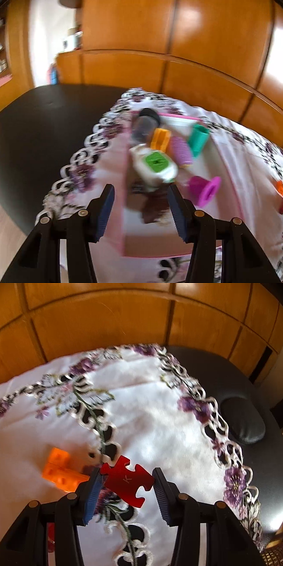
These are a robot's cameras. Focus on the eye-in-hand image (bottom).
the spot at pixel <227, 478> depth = 0.145 metres.
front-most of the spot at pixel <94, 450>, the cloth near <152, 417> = The spot at pixel <94, 450>.
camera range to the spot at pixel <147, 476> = 0.109 metres.
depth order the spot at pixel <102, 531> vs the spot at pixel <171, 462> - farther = The spot at pixel <171, 462>.
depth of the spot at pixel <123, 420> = 0.179 metres.
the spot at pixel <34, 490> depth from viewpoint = 0.111 metres.
